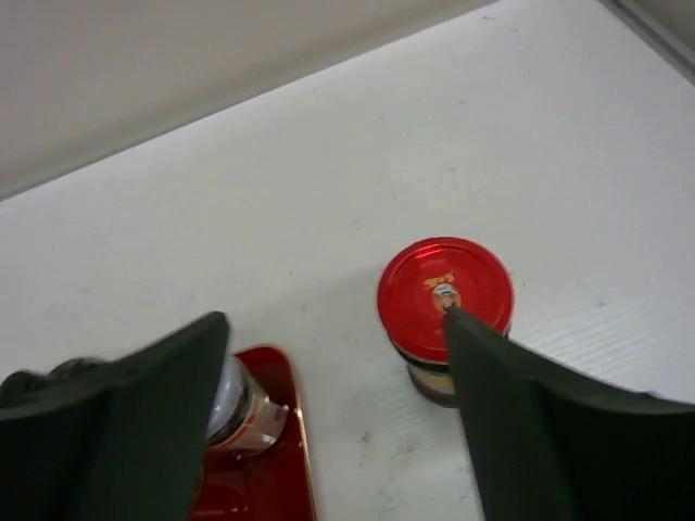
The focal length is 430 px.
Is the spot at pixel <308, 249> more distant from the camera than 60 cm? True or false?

False

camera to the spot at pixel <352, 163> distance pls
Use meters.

0.445 m

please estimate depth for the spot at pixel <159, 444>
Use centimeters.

9.3 cm

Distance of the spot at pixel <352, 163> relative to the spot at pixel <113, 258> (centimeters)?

28.1 cm

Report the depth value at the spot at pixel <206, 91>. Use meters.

0.547 m

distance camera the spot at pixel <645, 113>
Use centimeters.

38.8 cm

